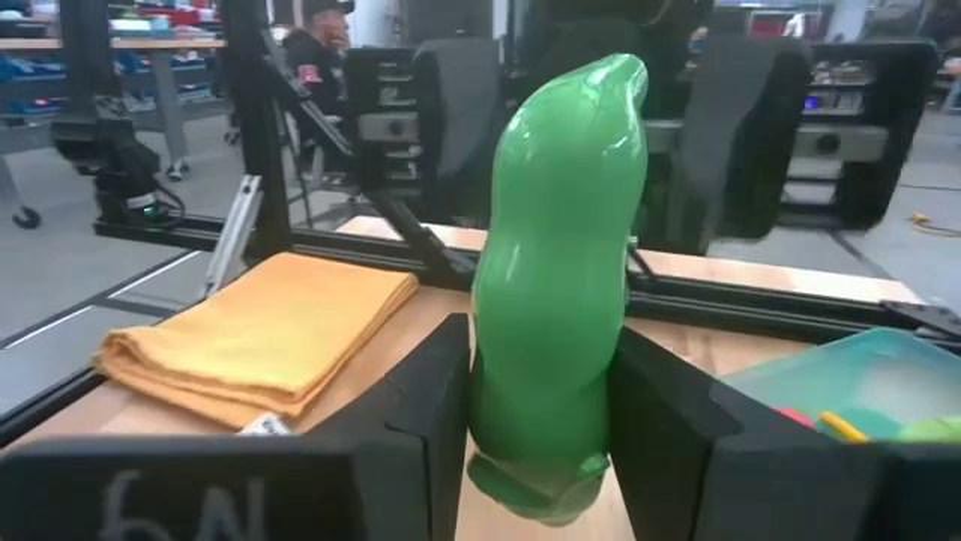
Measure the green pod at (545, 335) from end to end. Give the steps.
Real span ≈ 8.0 cm
Edge pixels: (522, 514), (580, 69)
Span in pixels = √((580 − 522)² + (514 − 69)²) = 449 px
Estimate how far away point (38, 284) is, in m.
2.350
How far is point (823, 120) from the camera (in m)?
0.151
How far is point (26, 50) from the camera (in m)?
2.920
